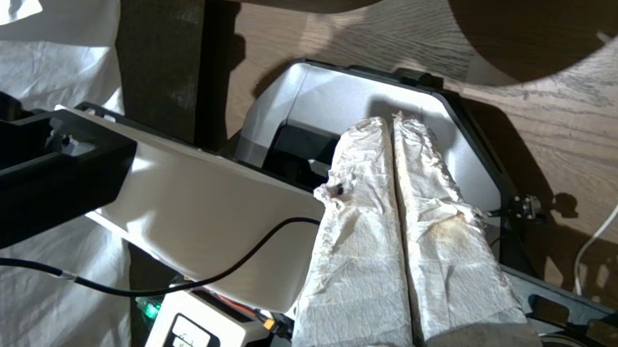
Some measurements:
[request] From where the camera is, is pixel <67, 144> the more distant one compared to pixel <23, 287>? Write 1 for yes and 0 for no.
[reply] 0
[request] From the camera's point of view, which is nearer: pixel <192, 294> or pixel <105, 308>?
[reply] pixel <192, 294>
[request] What's the camera's distance to pixel <127, 113>? Give it in inches. Just the number.
[reply] 36.6
[request] Which has the lower depth value, pixel <206, 41> or pixel <214, 232>?
[reply] pixel <214, 232>
[request] I'd like to know the distance between pixel <192, 294> and pixel <23, 287>. Give it in inches. Just the number.
[reply] 19.8
